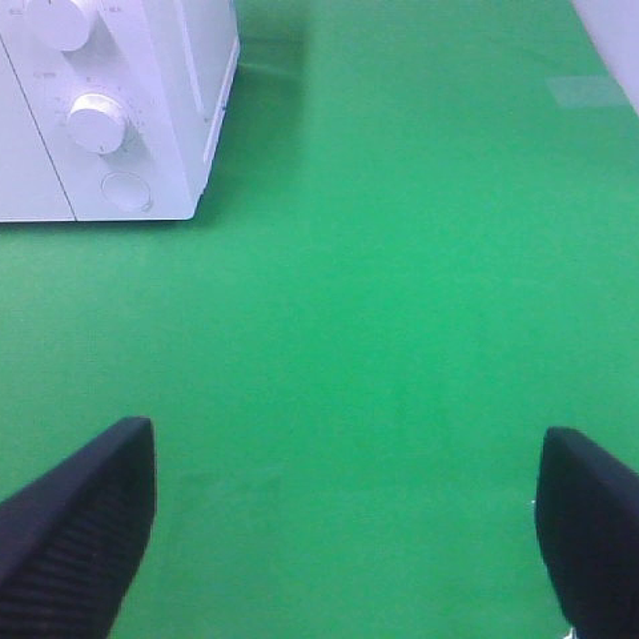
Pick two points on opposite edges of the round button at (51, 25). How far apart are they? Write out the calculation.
True size ≈ 3.7 cm
Edge pixels: (28, 25), (92, 25)
Size in the image = 92 - 28 = 64 px
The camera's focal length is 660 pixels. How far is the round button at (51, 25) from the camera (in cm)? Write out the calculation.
Depth = focal length × true size / size in the image = 660 × 3.7 / 64 = 38.2 cm
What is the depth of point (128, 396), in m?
0.430
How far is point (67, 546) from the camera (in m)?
0.083
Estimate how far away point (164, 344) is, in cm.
45.7
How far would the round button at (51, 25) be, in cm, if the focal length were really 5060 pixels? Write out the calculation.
Depth = focal length × true size / size in the image = 5060 × 3.7 / 64 = 292.5 cm
